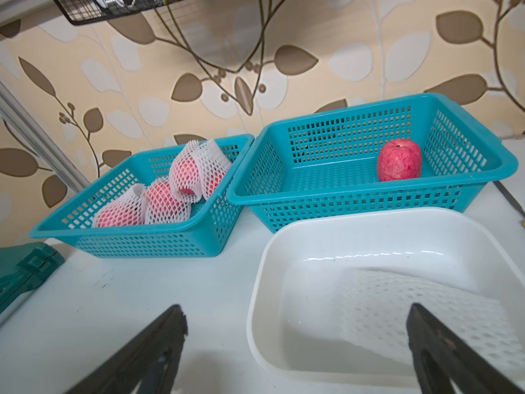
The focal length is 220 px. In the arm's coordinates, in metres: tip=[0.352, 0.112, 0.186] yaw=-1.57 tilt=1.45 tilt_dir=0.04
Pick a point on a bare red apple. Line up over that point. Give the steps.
Bare red apple: at (400, 154)
Where the gripper would land: below the image
Gap right in the image ≈ 0.148 m
Gap up in the image ≈ 0.270 m
Image right, in the arm's axes = (cos(yaw), sin(yaw)) = (cos(-1.57), sin(-1.57)) = (0.001, -1.000)
Image up, in the arm's axes = (-sin(yaw), cos(yaw)) = (1.000, 0.001)
Move = gap right * image right + gap up * image up = 0.148 * (0.001, -1.000) + 0.270 * (1.000, 0.001) = (0.270, -0.148) m
New position = tip + move = (0.352, 0.112) + (0.270, -0.148) = (0.622, -0.036) m
Distance to move = sqrt(0.270^2 + (-0.148)^2) = 0.308 m
Already lined up (within 0.02 m)? 0.308 >= 0.02, so no
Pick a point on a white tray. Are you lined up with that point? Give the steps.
White tray: at (431, 243)
Where the gripper would land: below the image
Gap right in the image ≈ 0.139 m
Gap up in the image ≈ 0.149 m
Image right, in the arm's axes = (cos(yaw), sin(yaw)) = (cos(-1.57), sin(-1.57)) = (0.001, -1.000)
Image up, in the arm's axes = (-sin(yaw), cos(yaw)) = (1.000, 0.001)
Move = gap right * image right + gap up * image up = 0.139 * (0.001, -1.000) + 0.149 * (1.000, 0.001) = (0.149, -0.139) m
New position = tip + move = (0.352, 0.112) + (0.149, -0.139) = (0.501, -0.027) m
Distance to move = sqrt(0.149^2 + (-0.139)^2) = 0.204 m
Lined up (within 0.02 m)? 0.204 >= 0.02, so no
